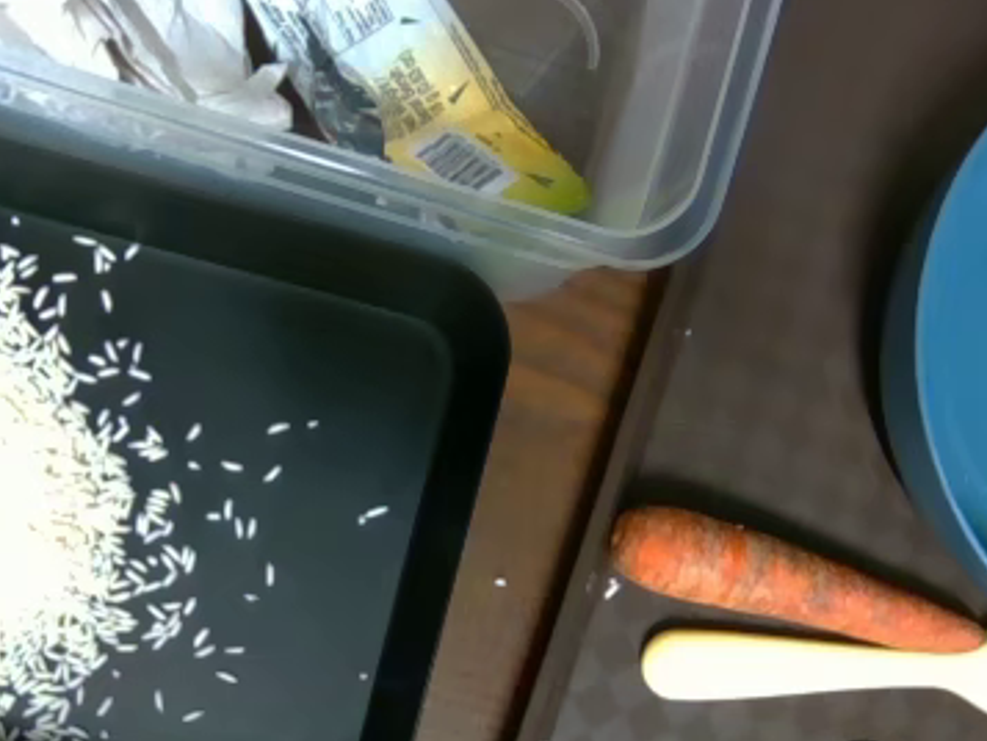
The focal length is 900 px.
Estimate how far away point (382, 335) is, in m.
0.285
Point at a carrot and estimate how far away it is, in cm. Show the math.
Location: (692, 557)
Endpoints: (789, 620), (807, 554)
Size in the image = √((807 − 789)² + (620 − 554)²) = 68 px
Physical size ≈ 2.1 cm
Distance from the camera = focal length × physical size ÷ size in the image = 900 × 2.1 ÷ 68 = 27.8 cm
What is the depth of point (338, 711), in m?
0.283
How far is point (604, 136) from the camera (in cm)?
28.9
